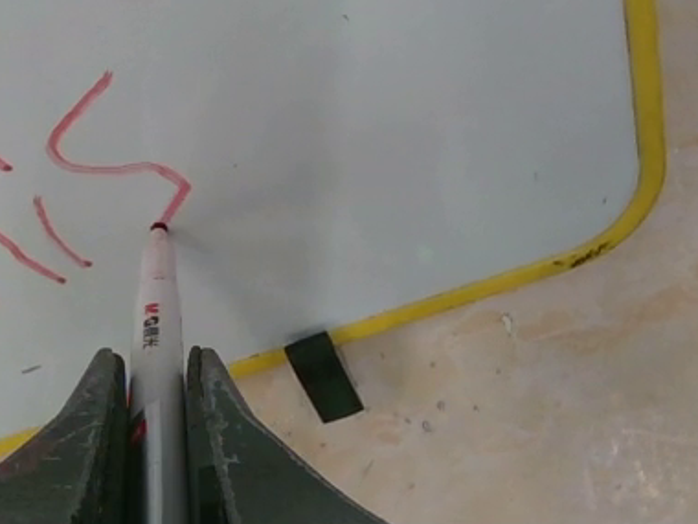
Determine whether pixel (x=546, y=173) is positioned at a distance of less than 39 cm from the camera.
(A) No
(B) Yes

B

Give the depth of pixel (x=329, y=274) relative to the camera.
(A) 15 cm
(B) 7 cm
(C) 10 cm
(D) 22 cm

D

Camera-to-pixel (x=596, y=170) range?
(A) 79 cm
(B) 21 cm
(C) 153 cm
(D) 41 cm

B

ok so pixel (x=621, y=326) and pixel (x=379, y=61), which one is further away from the camera in this shot
(A) pixel (x=621, y=326)
(B) pixel (x=379, y=61)

A

How much distance separates the camera from pixel (x=636, y=431)?
(A) 41 cm
(B) 15 cm
(C) 25 cm

C

